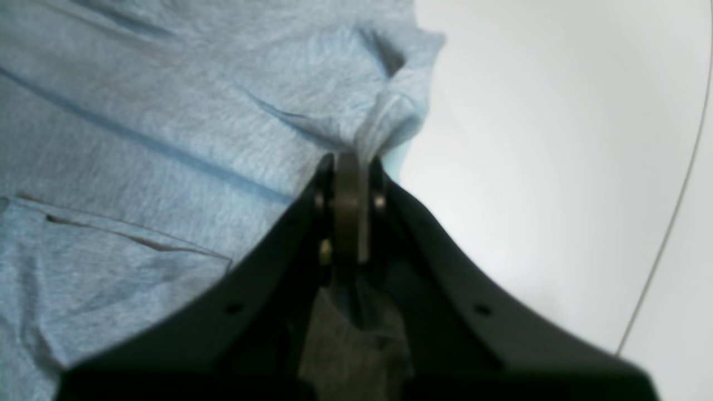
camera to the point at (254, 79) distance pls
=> ~16.7cm
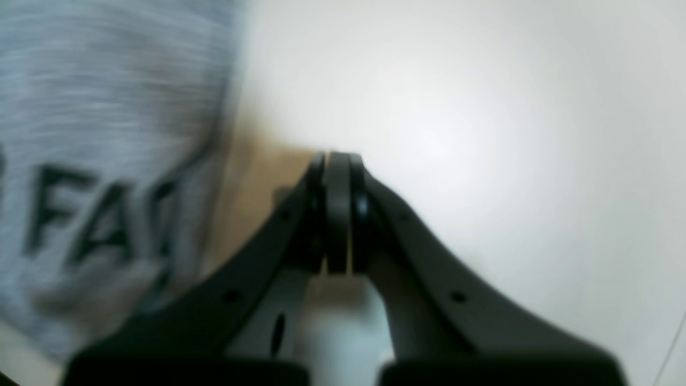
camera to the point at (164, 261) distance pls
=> ~13.7cm
